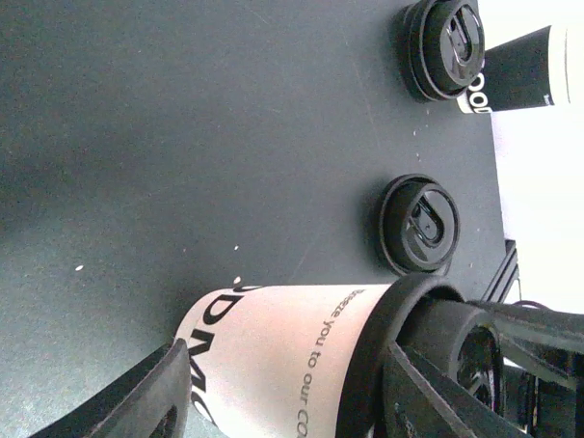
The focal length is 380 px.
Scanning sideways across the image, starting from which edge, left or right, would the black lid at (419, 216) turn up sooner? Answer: right
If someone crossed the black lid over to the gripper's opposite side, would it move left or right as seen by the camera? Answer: left
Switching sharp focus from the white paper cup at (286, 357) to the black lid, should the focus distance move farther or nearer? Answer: farther
